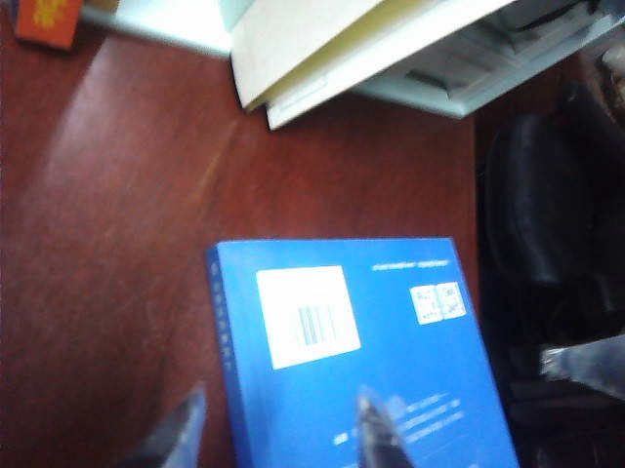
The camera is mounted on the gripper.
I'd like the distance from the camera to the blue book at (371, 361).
~21.7 centimetres
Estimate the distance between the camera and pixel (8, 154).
~15.5 centimetres
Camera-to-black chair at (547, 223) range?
~98.5 centimetres
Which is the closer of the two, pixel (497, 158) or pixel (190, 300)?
pixel (190, 300)
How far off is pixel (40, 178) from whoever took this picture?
~16.0 centimetres
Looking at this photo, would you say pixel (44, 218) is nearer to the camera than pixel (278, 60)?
yep
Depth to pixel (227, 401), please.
~17.9 centimetres
